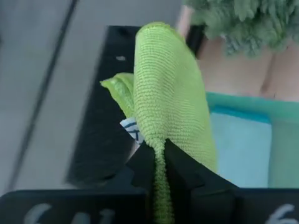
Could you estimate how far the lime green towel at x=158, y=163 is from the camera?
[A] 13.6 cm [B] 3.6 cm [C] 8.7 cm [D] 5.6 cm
C
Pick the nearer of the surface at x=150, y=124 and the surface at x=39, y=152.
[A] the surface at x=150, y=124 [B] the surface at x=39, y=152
A
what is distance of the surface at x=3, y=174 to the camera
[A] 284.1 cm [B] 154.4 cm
B
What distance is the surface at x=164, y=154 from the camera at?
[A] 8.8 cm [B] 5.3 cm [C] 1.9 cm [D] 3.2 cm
A
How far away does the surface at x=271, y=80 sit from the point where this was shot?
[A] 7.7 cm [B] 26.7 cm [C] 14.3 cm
B
